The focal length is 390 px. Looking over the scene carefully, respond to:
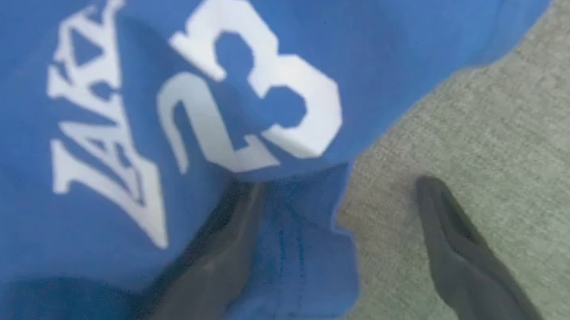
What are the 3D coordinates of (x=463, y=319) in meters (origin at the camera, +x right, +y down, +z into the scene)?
(0.036, 0.032, 0.076)

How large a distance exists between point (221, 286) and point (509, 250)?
6.9 centimetres

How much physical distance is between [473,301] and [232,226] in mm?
50

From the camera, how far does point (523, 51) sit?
0.084 m

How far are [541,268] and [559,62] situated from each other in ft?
0.166

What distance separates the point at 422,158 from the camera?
0.090 meters

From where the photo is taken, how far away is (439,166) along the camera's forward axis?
90 mm

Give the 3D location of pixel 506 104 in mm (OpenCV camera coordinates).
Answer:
(52, -13, 86)

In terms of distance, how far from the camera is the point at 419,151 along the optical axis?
0.090 meters

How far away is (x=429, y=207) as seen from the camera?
0.284ft

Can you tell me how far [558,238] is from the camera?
90mm

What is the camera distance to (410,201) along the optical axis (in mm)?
92

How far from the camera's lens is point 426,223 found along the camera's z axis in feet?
0.284

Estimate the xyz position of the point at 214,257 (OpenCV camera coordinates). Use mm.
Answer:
(-14, 19, 79)

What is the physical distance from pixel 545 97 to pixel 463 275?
0.152ft

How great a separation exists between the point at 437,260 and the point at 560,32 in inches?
2.35

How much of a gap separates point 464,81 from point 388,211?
0.036 m

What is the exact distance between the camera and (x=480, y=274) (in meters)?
0.072
